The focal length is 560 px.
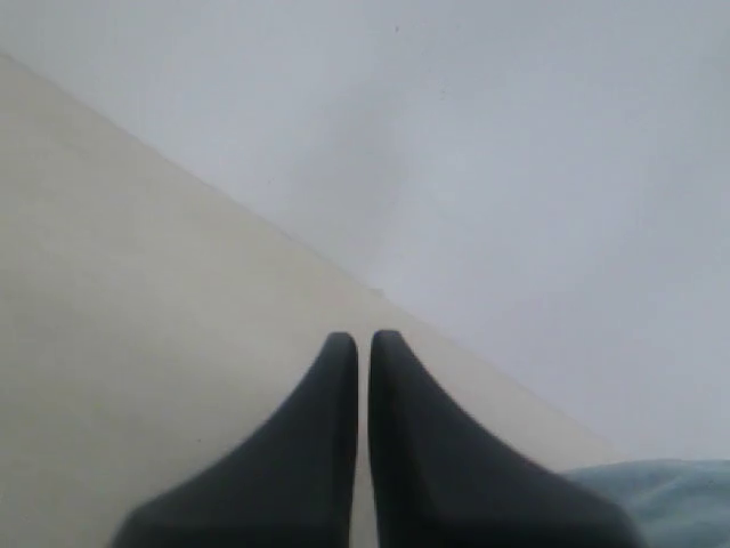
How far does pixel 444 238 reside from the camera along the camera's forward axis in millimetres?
732

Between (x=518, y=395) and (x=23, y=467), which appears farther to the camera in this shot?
(x=518, y=395)

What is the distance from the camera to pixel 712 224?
0.732 meters

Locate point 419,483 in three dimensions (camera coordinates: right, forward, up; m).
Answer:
(0.006, 0.062, -0.026)

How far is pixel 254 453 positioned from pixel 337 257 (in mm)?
666

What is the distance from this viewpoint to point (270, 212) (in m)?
0.696

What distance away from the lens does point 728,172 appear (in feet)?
2.264

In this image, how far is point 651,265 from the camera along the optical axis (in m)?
0.769

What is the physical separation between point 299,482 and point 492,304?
29.90 inches

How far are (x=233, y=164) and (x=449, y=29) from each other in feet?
0.937

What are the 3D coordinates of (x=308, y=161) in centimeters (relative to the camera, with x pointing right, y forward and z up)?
(-6.4, 66.4, 10.3)

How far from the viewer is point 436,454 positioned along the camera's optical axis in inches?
2.74

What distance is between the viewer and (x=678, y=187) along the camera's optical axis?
0.705m

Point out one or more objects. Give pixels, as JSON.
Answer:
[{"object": "towel", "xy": [667, 492]}]

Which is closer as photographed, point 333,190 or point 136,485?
point 136,485

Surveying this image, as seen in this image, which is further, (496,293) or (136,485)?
(496,293)

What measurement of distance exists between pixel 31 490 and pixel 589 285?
2.308 feet

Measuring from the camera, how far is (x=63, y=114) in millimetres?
565
